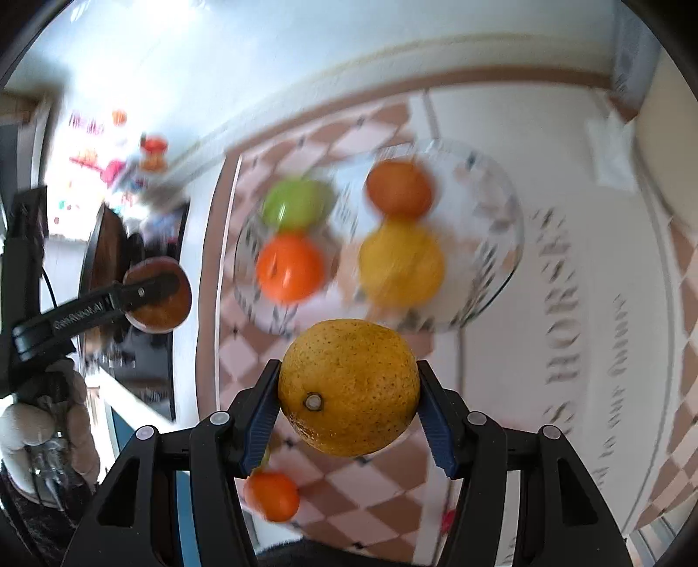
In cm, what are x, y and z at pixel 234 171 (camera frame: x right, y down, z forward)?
(-17.7, -19.4, 36.3)

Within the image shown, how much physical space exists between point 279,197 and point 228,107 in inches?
8.85

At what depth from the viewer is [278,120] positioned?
0.322 m

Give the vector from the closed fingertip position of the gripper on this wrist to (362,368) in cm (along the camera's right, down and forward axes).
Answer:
(0.3, -1.3, -4.4)

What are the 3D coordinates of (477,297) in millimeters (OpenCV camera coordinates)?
(93, 0, 181)

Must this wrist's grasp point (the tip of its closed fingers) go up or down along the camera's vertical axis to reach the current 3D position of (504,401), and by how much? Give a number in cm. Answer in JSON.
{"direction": "down", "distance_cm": 4.5}

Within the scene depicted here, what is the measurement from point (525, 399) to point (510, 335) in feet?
0.177

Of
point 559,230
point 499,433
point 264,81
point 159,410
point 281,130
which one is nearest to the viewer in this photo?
point 499,433

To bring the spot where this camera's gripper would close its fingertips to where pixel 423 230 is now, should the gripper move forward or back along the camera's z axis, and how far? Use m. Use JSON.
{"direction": "forward", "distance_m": 0.038}

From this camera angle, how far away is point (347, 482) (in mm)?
220

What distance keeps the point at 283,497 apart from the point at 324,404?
8.50 inches

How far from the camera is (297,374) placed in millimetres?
89

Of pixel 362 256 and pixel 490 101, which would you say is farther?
pixel 490 101

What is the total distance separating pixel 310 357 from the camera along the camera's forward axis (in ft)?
0.295

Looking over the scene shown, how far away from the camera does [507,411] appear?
0.172 meters

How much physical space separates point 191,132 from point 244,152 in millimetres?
105

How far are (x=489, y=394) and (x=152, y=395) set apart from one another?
0.552m

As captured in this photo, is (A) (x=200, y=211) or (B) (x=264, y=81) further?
(A) (x=200, y=211)

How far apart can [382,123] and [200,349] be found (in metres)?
0.375

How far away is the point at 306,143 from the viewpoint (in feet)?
0.990

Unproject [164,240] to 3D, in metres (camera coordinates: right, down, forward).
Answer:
(-0.362, -0.110, 0.437)

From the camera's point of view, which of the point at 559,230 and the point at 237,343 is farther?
the point at 237,343

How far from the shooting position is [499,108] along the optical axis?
19.8cm

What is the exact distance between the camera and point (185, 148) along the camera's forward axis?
14.21 inches

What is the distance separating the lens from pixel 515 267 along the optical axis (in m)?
0.163

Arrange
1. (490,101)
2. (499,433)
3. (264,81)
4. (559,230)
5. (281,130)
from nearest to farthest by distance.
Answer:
(499,433)
(559,230)
(490,101)
(264,81)
(281,130)

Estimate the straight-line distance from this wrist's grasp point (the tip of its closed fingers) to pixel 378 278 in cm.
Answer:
6.7
